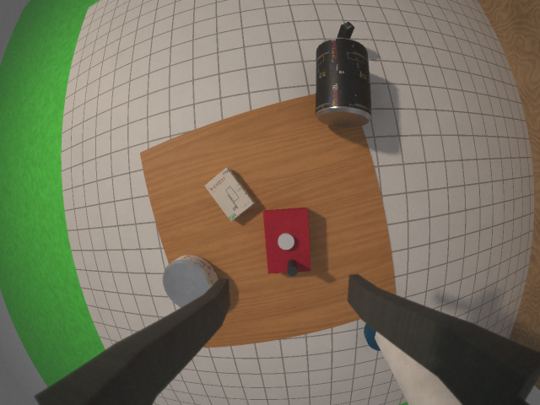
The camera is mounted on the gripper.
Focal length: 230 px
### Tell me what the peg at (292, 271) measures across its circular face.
0.013 meters

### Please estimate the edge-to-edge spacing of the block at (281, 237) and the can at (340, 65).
0.119 meters

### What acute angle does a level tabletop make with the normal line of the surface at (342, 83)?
76°

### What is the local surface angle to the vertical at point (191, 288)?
90°

